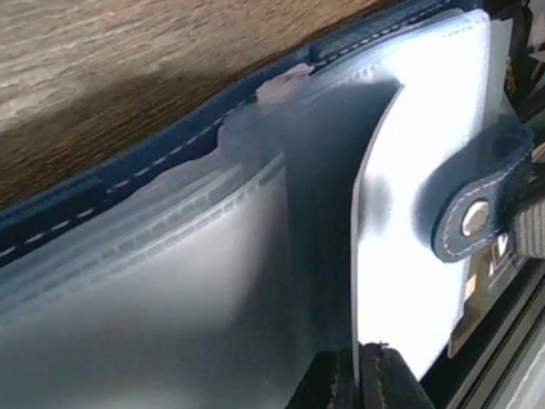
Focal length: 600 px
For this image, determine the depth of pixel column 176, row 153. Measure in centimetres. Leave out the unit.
8.4
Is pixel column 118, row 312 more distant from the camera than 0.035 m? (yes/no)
Yes
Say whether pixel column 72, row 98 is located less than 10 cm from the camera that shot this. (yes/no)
Yes
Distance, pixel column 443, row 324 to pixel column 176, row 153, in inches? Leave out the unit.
4.1
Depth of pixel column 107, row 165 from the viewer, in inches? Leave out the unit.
3.1
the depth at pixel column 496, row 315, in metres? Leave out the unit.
0.245
